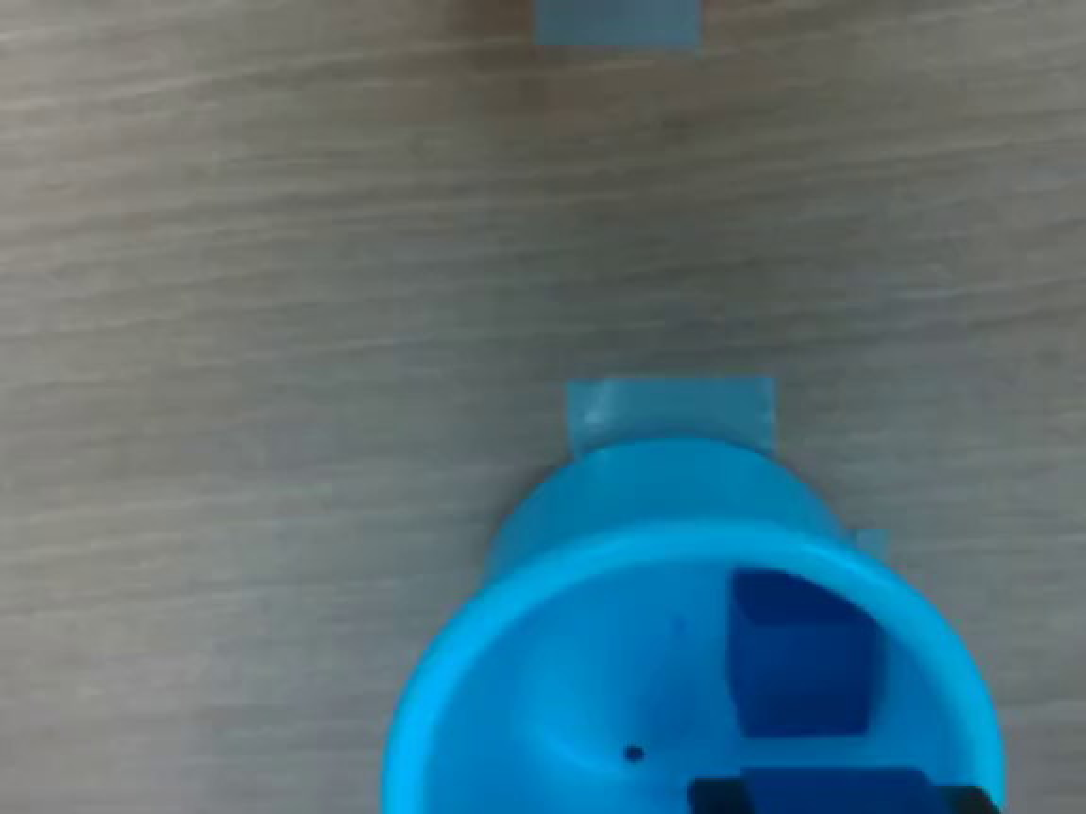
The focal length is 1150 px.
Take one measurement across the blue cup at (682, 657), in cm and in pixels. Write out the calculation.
Physical size ≈ 8.4 cm
Opposite edges: (387, 744), (911, 591)
Size in pixels = √((911 − 387)² + (744 − 591)²) = 546 px
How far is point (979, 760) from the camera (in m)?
0.18
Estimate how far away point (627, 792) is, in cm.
25.8
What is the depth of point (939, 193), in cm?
23.1
